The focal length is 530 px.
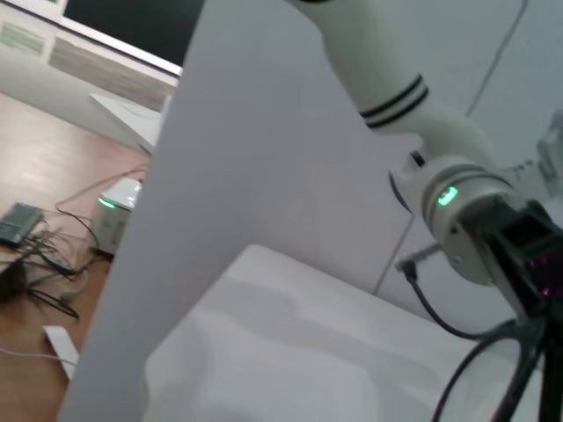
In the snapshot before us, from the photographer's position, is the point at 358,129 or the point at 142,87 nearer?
the point at 358,129

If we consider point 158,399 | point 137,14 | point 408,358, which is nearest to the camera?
point 158,399

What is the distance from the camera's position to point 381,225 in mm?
739

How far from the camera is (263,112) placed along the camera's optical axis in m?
0.703

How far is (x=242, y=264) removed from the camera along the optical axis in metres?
0.647

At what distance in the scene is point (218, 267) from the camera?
2.465 ft

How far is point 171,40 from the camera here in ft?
8.289

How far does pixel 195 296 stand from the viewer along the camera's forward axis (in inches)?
29.93

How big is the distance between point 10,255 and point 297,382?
1.183 meters

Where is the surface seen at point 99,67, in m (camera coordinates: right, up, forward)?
(-0.890, 0.690, 2.548)

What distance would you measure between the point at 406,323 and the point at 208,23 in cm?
46.7

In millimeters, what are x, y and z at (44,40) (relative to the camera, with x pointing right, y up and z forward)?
(-1147, 811, 2538)

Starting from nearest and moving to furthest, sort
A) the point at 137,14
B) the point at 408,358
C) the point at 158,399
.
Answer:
the point at 158,399 → the point at 408,358 → the point at 137,14

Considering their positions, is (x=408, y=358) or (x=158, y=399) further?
(x=408, y=358)

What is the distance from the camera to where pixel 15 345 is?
3.624 feet

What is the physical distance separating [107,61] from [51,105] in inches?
13.77

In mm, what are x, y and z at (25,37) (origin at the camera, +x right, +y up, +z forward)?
(-1234, 828, 2538)

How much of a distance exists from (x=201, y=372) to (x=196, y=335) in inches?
1.94

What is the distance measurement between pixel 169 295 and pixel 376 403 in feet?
1.194

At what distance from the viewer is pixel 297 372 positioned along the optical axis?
0.488 m

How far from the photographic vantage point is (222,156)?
2.354 ft

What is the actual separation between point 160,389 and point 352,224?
0.414 metres
